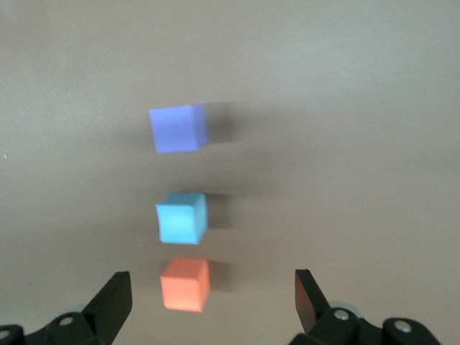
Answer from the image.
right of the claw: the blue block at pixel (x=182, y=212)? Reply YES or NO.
NO
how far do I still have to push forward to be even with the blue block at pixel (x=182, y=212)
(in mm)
roughly 248 millimetres
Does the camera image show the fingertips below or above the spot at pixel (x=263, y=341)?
above
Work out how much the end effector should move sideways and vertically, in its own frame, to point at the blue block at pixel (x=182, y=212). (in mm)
left by 59 millimetres and down by 26 millimetres
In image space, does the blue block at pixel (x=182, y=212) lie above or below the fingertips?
above
